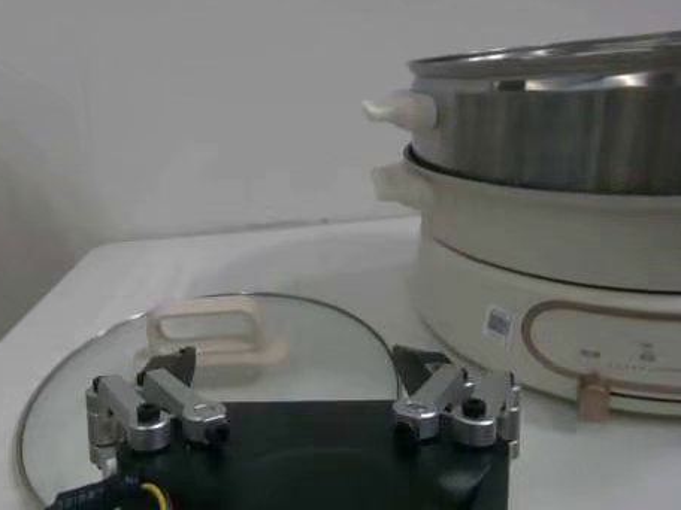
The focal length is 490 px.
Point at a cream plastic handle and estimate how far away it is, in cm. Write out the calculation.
Pixel: (241, 343)
Endpoints: (146, 325), (263, 324)
Size in pixels = √((263 - 146)² + (325 - 324)²) = 117 px
Physical size ≈ 8.8 cm
Distance = focal length · physical size / size in pixels = 490 · 8.8 / 117 = 36.9 cm
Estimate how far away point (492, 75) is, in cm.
28.8
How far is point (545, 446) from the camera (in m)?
0.295
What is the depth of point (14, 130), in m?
0.688
